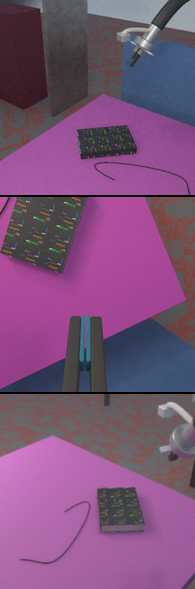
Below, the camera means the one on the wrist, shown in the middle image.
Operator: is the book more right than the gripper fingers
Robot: No.
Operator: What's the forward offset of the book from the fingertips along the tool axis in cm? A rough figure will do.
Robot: About 26 centimeters.
